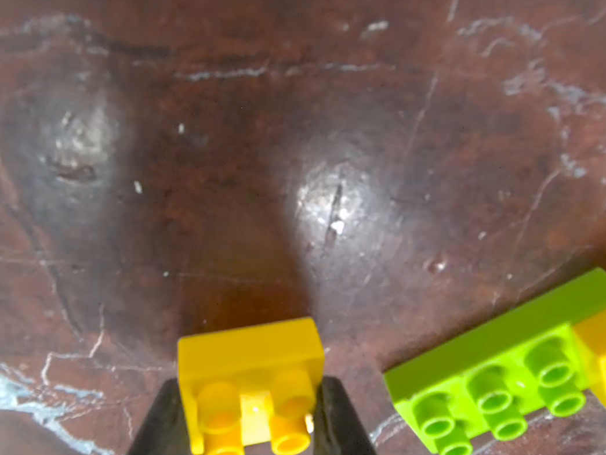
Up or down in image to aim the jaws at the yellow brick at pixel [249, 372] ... Up
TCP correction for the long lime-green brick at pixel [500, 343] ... Right: 6.3 cm / up: 0.8 cm
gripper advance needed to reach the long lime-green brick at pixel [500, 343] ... 1.0 cm
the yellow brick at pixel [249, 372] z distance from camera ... 8.3 cm
